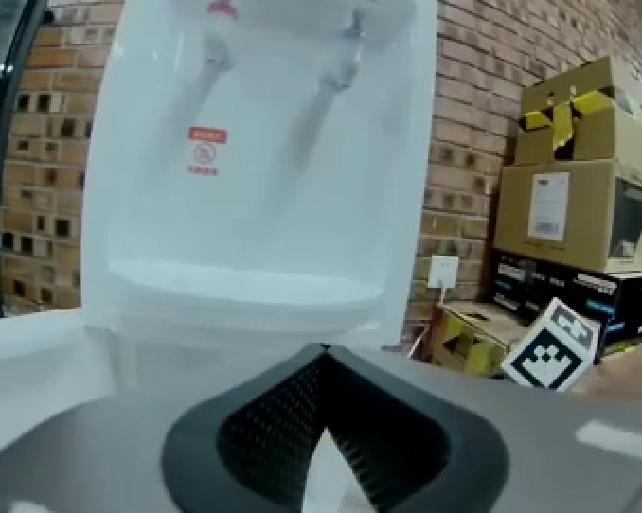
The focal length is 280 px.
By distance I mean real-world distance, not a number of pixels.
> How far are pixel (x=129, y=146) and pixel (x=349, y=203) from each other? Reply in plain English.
Roughly 20.2 centimetres in a straight line.
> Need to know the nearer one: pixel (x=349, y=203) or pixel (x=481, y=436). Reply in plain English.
Pixel (x=481, y=436), it seems.
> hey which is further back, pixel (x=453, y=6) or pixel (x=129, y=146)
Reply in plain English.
Pixel (x=453, y=6) is further.
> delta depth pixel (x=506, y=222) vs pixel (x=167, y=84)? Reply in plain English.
About 47.2 centimetres.
